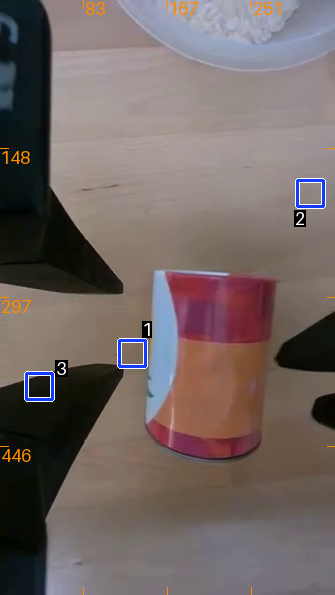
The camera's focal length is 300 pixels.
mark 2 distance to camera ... 0.189 metres
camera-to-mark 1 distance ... 0.195 metres
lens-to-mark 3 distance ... 0.084 metres
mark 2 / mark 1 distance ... 0.152 metres
